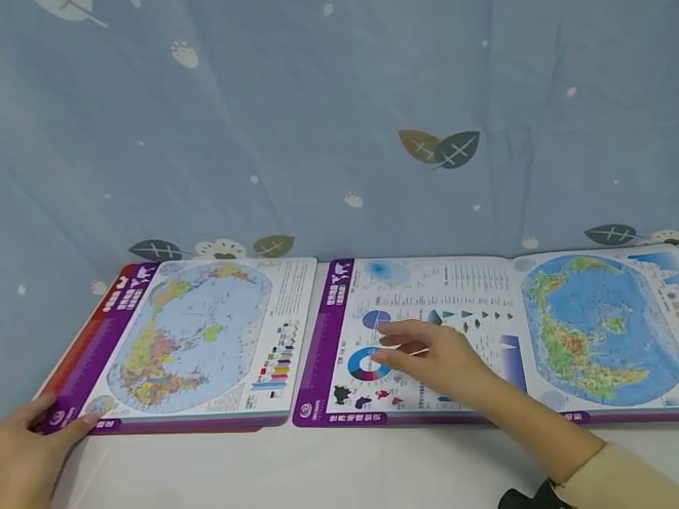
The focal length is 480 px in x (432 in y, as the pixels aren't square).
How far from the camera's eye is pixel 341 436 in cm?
47.0

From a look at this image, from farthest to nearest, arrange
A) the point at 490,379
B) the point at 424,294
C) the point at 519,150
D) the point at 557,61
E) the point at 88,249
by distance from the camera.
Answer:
1. the point at 88,249
2. the point at 424,294
3. the point at 519,150
4. the point at 557,61
5. the point at 490,379

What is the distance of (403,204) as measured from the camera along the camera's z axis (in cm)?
60.3

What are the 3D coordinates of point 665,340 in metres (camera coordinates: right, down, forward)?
(0.366, 0.106, 0.477)

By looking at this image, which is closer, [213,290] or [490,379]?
[490,379]

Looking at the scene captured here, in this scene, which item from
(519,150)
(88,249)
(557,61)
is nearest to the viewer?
(557,61)

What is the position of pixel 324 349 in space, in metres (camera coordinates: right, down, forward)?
(-0.018, 0.125, 0.564)

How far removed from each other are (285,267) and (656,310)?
0.49 m

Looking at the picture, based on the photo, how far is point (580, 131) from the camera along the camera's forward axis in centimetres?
49.6

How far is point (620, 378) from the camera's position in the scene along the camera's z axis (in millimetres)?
454

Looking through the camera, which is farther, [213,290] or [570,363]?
[213,290]

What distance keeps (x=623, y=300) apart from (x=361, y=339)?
0.33 m

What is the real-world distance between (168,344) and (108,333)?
8.5cm

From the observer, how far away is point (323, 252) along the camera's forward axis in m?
0.69

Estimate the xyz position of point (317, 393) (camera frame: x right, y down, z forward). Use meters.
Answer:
(-0.024, 0.167, 0.516)

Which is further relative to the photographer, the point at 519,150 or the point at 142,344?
the point at 142,344

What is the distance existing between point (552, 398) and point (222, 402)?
0.35 meters

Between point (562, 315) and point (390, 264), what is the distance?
246 millimetres

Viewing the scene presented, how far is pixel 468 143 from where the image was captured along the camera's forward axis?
1.727 ft

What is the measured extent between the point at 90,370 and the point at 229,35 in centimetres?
43.0

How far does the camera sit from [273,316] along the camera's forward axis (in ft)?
2.03

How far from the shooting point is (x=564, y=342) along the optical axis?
50.5 cm

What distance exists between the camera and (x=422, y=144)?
0.54 meters
